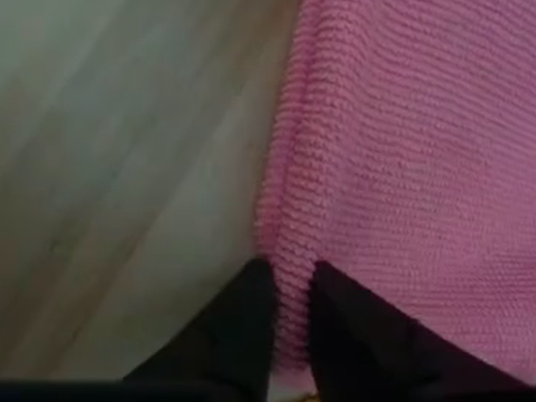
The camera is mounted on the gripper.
Prompt: Is the pink towel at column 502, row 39 left or right of the robot hand?
Response: Right.

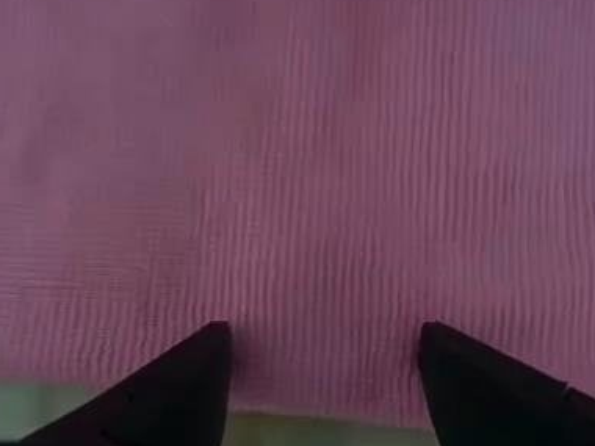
Prompt: Is the pink towel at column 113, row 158 left or right of the robot hand?
Response: Left.

